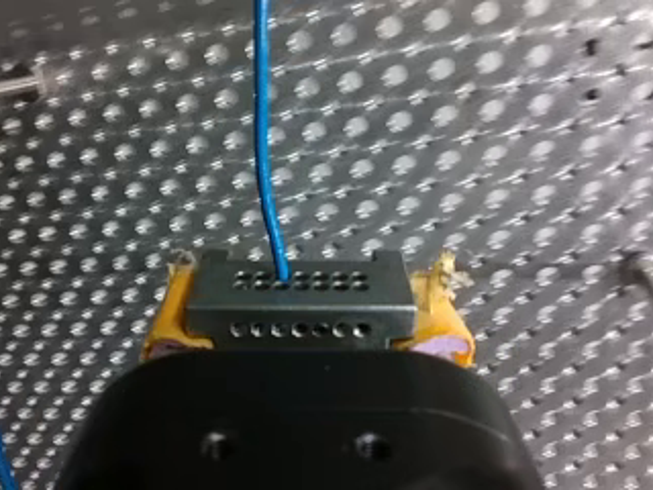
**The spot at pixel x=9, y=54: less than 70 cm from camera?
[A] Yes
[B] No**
[A]

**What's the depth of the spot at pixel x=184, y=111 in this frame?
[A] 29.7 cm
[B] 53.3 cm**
[A]

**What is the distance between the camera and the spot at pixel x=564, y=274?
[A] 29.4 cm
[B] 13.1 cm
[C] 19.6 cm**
[A]

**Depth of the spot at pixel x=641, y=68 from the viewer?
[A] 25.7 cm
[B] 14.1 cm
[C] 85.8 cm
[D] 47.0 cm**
[A]

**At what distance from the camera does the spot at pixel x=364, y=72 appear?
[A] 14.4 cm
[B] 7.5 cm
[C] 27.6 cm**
[C]

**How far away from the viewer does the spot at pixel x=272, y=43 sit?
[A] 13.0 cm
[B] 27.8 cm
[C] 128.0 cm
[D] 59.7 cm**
[B]

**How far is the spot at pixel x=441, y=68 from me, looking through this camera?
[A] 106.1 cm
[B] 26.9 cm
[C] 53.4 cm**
[B]

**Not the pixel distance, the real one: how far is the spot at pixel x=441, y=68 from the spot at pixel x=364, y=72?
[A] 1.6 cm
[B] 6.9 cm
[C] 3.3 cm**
[C]

